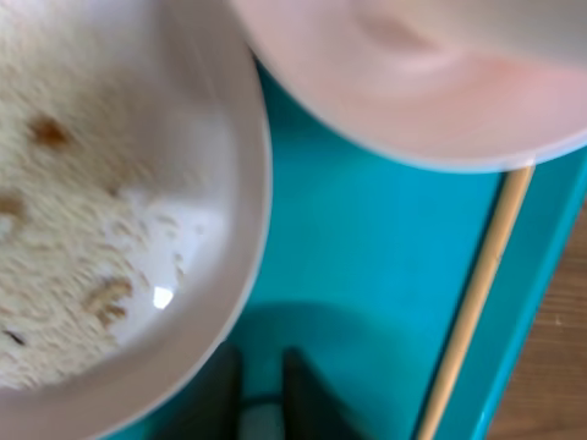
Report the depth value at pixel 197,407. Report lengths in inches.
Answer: about 2.5 inches
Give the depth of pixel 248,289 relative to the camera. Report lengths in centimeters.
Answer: about 11.8 centimeters
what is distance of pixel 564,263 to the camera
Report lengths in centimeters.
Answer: about 16.9 centimeters
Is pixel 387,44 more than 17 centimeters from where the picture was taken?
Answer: nope
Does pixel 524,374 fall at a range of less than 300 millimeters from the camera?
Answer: yep
